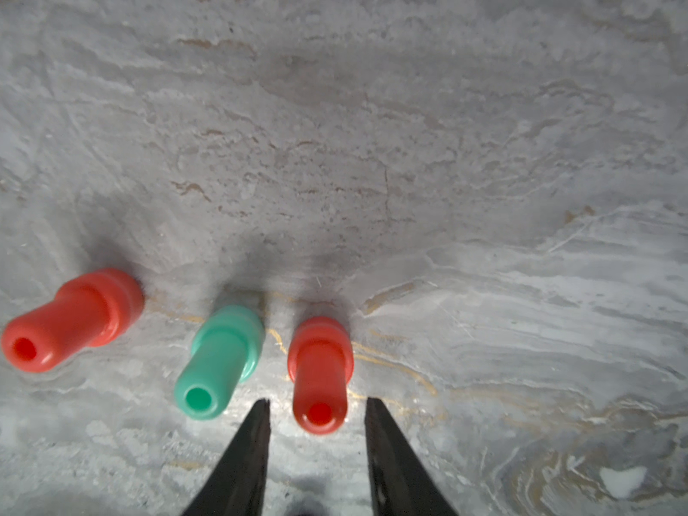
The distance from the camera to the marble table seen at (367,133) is 110 millimeters.
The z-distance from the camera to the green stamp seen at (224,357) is 94 millimeters.
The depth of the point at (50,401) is 125 millimeters.
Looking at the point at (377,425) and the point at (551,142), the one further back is the point at (551,142).
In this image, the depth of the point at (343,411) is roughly 91 millimeters.
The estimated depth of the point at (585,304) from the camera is 131 millimeters.
